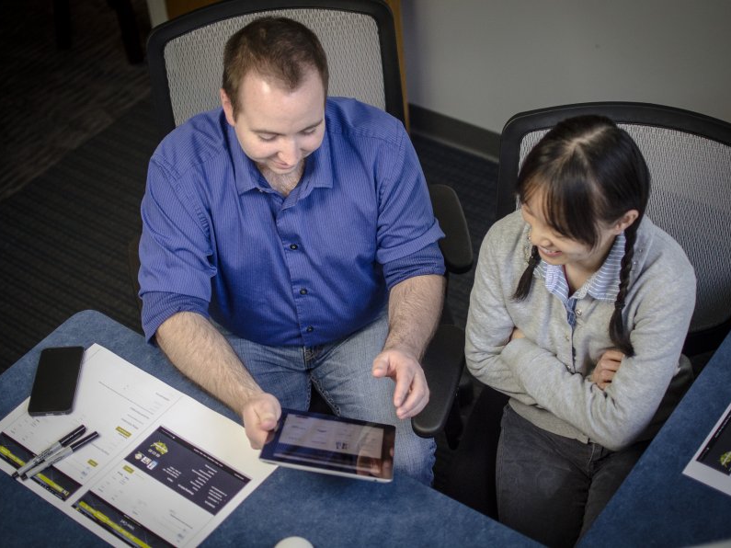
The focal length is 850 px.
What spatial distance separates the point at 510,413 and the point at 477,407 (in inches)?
3.1

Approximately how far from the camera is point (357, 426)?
1379 millimetres

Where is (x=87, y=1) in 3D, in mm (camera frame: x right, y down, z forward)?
(-1324, -1300, 4043)

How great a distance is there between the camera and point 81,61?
12.2ft

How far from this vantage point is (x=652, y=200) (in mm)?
1634

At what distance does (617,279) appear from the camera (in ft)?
4.78

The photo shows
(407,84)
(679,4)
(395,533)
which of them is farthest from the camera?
(407,84)

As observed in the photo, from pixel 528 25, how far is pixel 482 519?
1888mm

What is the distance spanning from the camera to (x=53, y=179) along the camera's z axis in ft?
10.6

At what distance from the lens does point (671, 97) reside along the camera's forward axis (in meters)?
2.60

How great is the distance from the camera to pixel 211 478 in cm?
139

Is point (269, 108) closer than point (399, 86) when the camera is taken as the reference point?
Yes

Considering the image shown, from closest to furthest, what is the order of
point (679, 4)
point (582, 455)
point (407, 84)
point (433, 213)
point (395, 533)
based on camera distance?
point (395, 533) < point (582, 455) < point (433, 213) < point (679, 4) < point (407, 84)

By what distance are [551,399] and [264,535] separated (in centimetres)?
56

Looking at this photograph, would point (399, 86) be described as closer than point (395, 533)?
No

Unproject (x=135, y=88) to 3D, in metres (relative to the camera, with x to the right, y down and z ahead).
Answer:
(-0.97, -0.78, 3.58)

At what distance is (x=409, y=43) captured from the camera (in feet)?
10.0

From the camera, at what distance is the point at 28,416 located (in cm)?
149

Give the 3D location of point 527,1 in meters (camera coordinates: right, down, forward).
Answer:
(0.51, -0.86, 2.70)

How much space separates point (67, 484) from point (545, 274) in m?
0.89

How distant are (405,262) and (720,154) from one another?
634mm

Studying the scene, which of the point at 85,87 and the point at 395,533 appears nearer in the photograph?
the point at 395,533

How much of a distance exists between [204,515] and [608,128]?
2.89 feet
